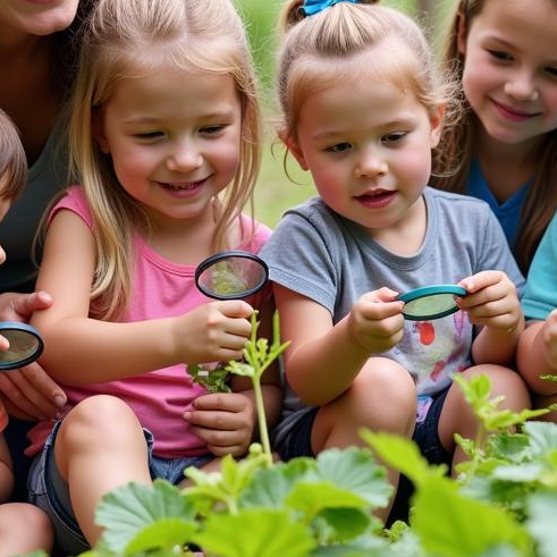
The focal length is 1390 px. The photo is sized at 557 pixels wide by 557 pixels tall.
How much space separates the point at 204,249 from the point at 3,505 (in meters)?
0.60

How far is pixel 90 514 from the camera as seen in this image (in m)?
2.24

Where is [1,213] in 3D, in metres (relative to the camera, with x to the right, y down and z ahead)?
(-0.45, -0.10, 2.25)

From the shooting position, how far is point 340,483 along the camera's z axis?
1416 millimetres

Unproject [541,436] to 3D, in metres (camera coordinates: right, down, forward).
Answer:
(0.29, 0.17, 1.55)

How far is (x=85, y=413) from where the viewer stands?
232cm

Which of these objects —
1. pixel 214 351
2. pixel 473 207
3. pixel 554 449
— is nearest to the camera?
pixel 554 449

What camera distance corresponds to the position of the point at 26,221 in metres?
2.86

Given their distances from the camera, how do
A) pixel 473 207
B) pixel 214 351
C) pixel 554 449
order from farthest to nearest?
pixel 473 207
pixel 214 351
pixel 554 449

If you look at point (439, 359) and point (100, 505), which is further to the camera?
point (439, 359)

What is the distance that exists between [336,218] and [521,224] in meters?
0.57

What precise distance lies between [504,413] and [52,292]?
3.74 ft

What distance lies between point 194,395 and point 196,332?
0.32 metres

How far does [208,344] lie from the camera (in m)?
2.24

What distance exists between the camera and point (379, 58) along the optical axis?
2.47 metres

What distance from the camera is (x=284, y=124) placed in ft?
8.63

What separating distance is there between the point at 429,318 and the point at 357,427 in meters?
0.23

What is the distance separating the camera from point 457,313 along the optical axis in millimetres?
2675

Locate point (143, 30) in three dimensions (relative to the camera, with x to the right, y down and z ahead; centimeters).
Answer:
(-24, -45, 249)

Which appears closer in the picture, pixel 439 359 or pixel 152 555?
pixel 152 555

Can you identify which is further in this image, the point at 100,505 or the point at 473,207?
the point at 473,207

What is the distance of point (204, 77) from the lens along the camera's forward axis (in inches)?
96.9

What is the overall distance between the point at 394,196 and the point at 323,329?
28 centimetres
